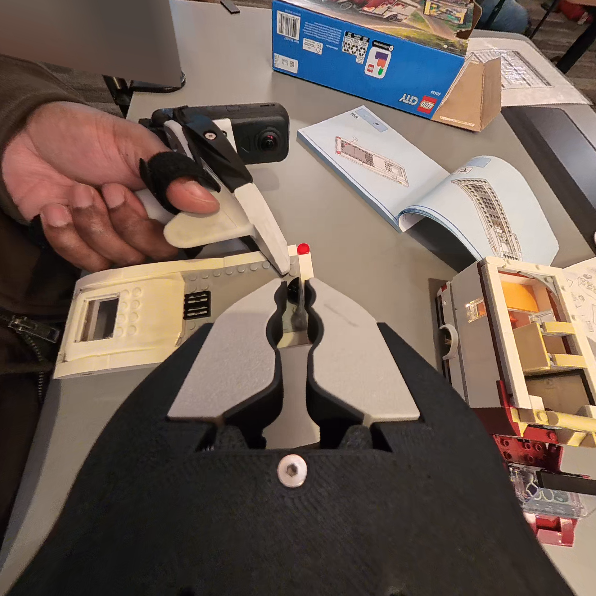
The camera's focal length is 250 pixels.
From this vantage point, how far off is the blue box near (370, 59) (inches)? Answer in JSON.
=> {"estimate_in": 13.5}
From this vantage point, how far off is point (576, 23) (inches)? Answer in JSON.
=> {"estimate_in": 114.1}
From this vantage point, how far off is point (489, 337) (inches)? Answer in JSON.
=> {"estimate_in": 7.2}
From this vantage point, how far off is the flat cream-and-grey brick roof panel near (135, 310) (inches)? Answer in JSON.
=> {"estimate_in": 5.9}
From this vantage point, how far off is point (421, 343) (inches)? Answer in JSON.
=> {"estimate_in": 9.3}
